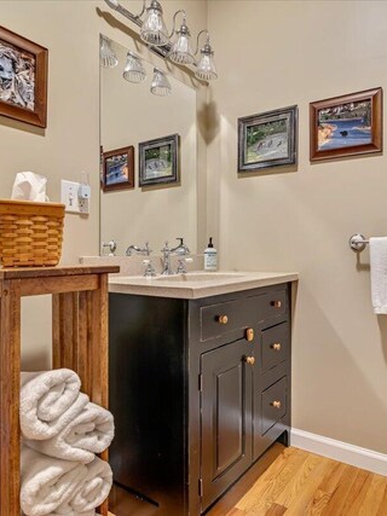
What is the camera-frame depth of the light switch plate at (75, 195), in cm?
141.3
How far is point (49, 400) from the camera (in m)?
0.869
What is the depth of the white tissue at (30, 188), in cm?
93.4
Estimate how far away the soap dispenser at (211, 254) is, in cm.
201.4
